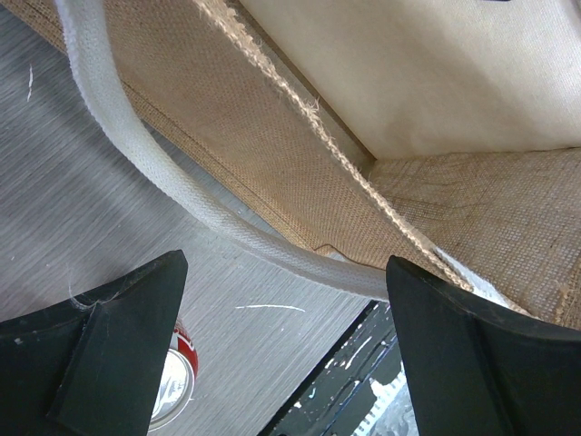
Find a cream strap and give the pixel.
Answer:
(136, 155)

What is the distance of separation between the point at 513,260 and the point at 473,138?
110 mm

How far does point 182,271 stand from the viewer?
14.7 cm

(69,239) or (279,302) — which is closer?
(69,239)

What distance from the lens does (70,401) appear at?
7.2 centimetres

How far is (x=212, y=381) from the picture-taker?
0.347 metres

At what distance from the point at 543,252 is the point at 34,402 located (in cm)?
22.8

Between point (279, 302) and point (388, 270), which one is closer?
point (388, 270)

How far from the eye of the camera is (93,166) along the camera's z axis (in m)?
0.274

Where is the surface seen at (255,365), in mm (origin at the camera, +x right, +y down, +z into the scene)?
(-36, 151, 367)

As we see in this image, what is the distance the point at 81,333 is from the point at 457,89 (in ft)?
0.825

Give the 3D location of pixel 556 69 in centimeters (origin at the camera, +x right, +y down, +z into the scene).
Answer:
(14.5, -8.2, 19.1)

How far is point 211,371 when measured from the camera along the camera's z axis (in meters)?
0.345

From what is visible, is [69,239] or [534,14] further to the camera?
[69,239]

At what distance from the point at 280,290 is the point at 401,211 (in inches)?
5.73

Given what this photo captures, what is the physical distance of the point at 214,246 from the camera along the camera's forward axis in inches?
12.91

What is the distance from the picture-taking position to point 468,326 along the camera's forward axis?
0.082 meters

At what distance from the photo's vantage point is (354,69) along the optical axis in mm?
286
